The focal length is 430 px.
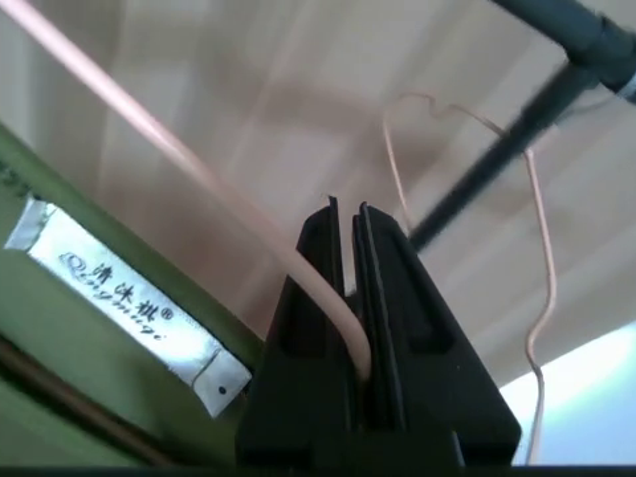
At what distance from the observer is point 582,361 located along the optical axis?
944mm

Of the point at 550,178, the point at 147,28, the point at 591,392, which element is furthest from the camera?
the point at 591,392

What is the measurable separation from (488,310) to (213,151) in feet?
2.233

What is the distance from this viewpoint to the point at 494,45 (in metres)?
0.514

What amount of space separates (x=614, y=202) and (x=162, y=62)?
71.4 cm

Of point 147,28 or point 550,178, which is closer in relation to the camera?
point 147,28

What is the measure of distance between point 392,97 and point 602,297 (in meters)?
0.661

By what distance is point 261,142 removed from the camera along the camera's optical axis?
24.71 inches

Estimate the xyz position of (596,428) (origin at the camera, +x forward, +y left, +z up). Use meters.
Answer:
(0.901, -0.594, -0.404)

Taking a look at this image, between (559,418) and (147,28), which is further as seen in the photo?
(559,418)

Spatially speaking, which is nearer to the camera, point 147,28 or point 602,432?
point 147,28

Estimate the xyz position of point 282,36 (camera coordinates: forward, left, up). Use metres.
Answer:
(0.515, 0.041, 0.243)

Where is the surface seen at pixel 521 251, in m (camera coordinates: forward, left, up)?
(0.806, -0.384, -0.024)

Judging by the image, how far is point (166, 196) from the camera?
0.707 m

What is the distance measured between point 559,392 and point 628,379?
0.170m

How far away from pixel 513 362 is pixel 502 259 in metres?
0.408

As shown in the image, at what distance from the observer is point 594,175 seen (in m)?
0.669

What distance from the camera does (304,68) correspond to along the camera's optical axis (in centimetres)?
54.3

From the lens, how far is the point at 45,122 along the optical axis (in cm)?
59.0

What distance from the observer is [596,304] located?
2.952ft

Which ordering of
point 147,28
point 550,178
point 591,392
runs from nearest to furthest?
point 147,28, point 550,178, point 591,392

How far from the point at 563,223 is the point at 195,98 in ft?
2.104

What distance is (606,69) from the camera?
234 mm
